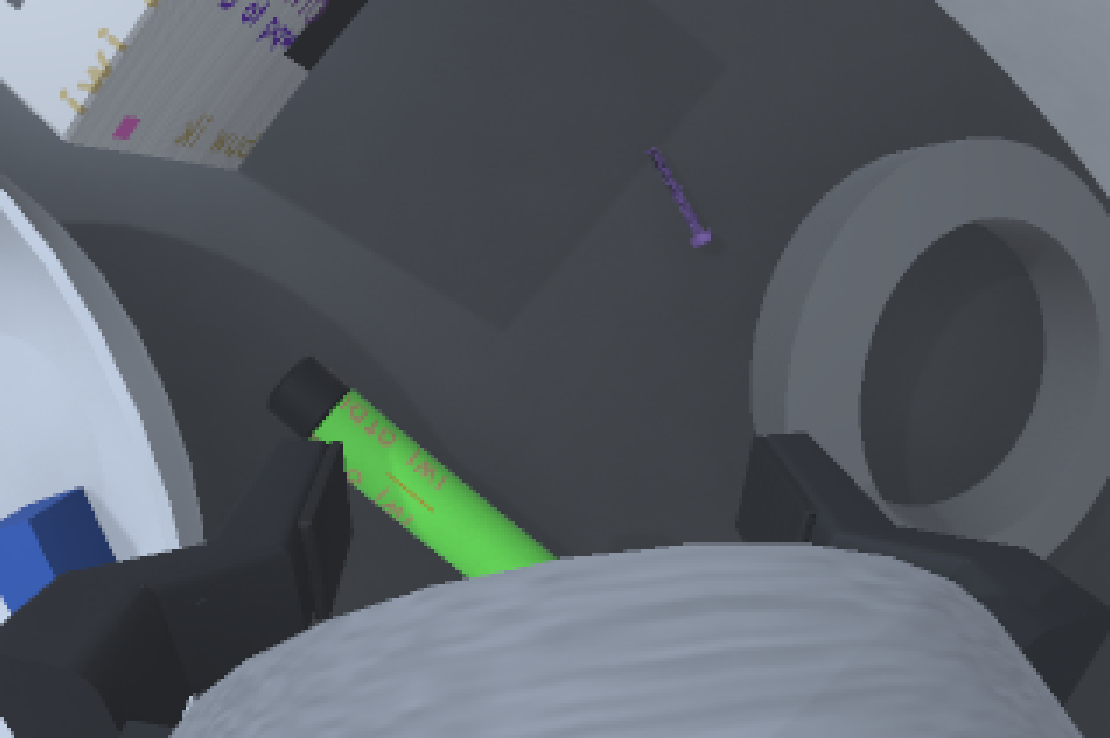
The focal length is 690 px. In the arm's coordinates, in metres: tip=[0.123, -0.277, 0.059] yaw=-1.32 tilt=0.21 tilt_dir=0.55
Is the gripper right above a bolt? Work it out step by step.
Bolt: pixel (681, 201)
Where the gripper would land: (543, 400)
Gap right in the picture ≈ 0.030 m
Gap up in the picture ≈ 0.046 m
Picture right, in the arm's axes = (cos(yaw), sin(yaw)) = (cos(-1.32), sin(-1.32)) = (0.248, -0.969)
Picture up, in the arm's axes = (-sin(yaw), cos(yaw)) = (0.969, 0.248)
Move = gap right × picture right + gap up × picture up = 0.030 × (0.248, -0.969) + 0.046 × (0.969, 0.248) = (0.052, -0.018) m
Goal = tip + move = (0.123, -0.277) + (0.052, -0.018) = (0.175, -0.295) m
Distance to move = √(0.052² + (-0.018)²) = 0.055 m
Lined up (within 0.02 m)? 0.055 ≥ 0.02, so no
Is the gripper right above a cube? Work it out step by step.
Cube: pixel (43, 543)
Where the gripper would land: (543, 400)
Gap right in the picture ≈ -0.121 m
Gap up in the picture ≈ -0.032 m
Picture right, in the arm's axes = (cos(yaw), sin(yaw)) = (cos(-1.32), sin(-1.32)) = (0.248, -0.969)
Picture up, in the arm's axes = (-sin(yaw), cos(yaw)) = (0.969, 0.248)
Move = gap right × picture right + gap up × picture up = -0.121 × (0.248, -0.969) + (-0.032) × (0.969, 0.248) = (-0.061, 0.109) m
Goal = tip + move = (0.123, -0.277) + (-0.061, 0.109) = (0.062, -0.168) m
Distance to move = √((-0.061)² + 0.109²) = 0.125 m
Lined up (within 0.02 m)? 0.125 ≥ 0.02, so no
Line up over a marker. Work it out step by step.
Marker: pixel (400, 473)
Where the gripper would land: (543, 400)
Gap right in the picture ≈ -0.031 m
Gap up in the picture ≈ -0.013 m
Picture right, in the arm's axes = (cos(yaw), sin(yaw)) = (cos(-1.32), sin(-1.32)) = (0.248, -0.969)
Picture up, in the arm's axes = (-sin(yaw), cos(yaw)) = (0.969, 0.248)
Move = gap right × picture right + gap up × picture up = -0.031 × (0.248, -0.969) + (-0.013) × (0.969, 0.248) = (-0.020, 0.027) m
Goal = tip + move = (0.123, -0.277) + (-0.020, 0.027) = (0.103, -0.250) m
Distance to move = √((-0.020)² + 0.027²) = 0.034 m
Lined up before the move (within 0.02 m)? 0.034 ≥ 0.02, so no
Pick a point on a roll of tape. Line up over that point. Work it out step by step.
Roll of tape: pixel (856, 278)
Where the gripper would land: (543, 400)
Gap right in the picture ≈ 0.064 m
Gap up in the picture ≈ 0.031 m
Picture right, in the arm's axes = (cos(yaw), sin(yaw)) = (cos(-1.32), sin(-1.32)) = (0.248, -0.969)
Picture up, in the arm's axes = (-sin(yaw), cos(yaw)) = (0.969, 0.248)
Move = gap right × picture right + gap up × picture up = 0.064 × (0.248, -0.969) + 0.031 × (0.969, 0.248) = (0.046, -0.054) m
Goal = tip + move = (0.123, -0.277) + (0.046, -0.054) = (0.169, -0.331) m
Distance to move = √(0.046² + (-0.054)²) = 0.071 m
Lined up before the move (within 0.02 m)? 0.071 ≥ 0.02, so no
